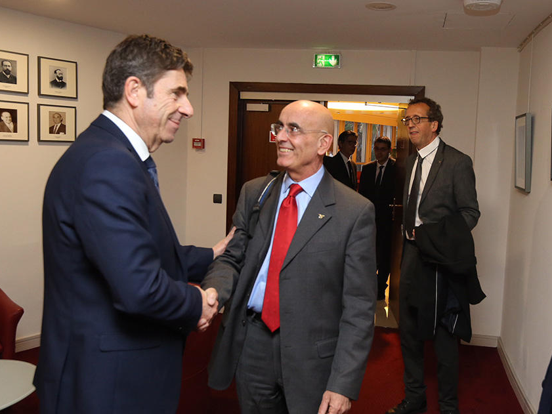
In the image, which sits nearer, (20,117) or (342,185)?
(342,185)

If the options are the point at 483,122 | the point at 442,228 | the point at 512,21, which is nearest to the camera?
the point at 442,228

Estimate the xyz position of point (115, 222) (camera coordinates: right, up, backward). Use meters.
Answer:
(-0.43, -0.04, -1.38)

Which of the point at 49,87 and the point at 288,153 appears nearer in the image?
the point at 288,153

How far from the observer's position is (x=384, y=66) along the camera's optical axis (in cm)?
527

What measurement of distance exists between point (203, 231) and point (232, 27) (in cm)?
224

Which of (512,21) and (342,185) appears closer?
(342,185)

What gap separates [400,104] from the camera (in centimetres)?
549

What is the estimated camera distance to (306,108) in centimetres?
208

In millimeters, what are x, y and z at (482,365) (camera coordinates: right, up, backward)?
(1771, -1359, -4505)

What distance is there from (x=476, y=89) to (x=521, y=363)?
2621mm

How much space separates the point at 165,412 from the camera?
1.65 m

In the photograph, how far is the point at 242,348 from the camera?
203cm

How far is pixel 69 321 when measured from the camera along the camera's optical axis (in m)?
1.50

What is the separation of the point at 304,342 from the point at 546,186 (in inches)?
93.5

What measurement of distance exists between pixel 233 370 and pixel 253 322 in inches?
7.9

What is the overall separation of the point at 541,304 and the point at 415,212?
1.00 m

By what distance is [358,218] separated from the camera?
1950 mm

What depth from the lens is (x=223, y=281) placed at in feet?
6.50

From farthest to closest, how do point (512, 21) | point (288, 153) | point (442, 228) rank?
point (512, 21), point (442, 228), point (288, 153)

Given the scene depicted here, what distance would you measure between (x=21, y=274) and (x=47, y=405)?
327 cm

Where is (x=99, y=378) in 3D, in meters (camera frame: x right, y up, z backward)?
(-0.50, -0.49, -1.49)

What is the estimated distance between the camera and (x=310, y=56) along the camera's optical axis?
211 inches
